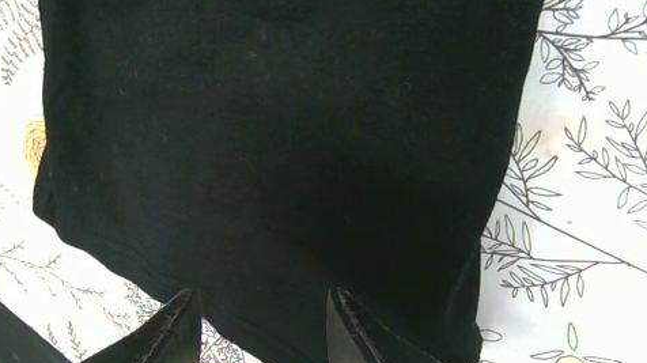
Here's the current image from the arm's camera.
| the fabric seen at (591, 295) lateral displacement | 3.8 inches to the right |
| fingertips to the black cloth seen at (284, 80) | 2.7 inches |
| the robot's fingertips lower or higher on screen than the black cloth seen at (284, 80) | lower |
